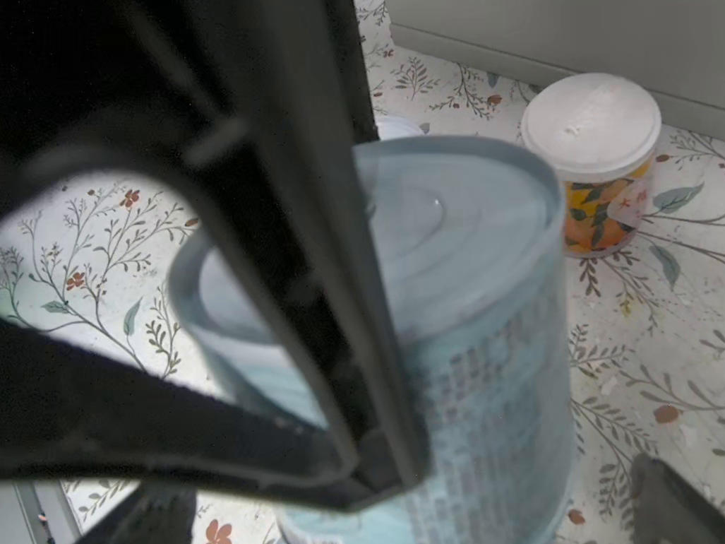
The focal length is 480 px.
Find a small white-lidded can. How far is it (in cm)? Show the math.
Location: (593, 118)
Opposite edges: (573, 76), (632, 235)
Size in the image = √((632 - 573)² + (235 - 76)²) = 170 px
Actual size ≈ 8.8 cm
Depth = focal length × actual size / size in the image = 480 × 8.8 / 170 = 24.8 cm
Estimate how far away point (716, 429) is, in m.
0.21
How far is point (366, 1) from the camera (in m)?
0.52
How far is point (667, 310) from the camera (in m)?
0.25
